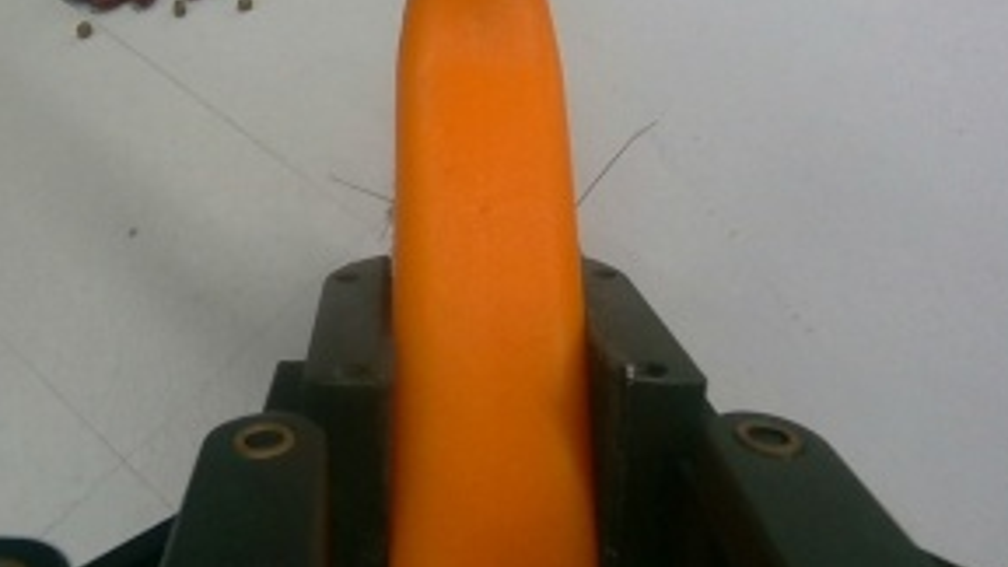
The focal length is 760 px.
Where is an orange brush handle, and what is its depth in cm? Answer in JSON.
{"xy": [491, 463], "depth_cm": 8.2}
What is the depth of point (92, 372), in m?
0.198
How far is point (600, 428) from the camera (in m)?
0.082
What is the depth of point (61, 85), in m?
0.246
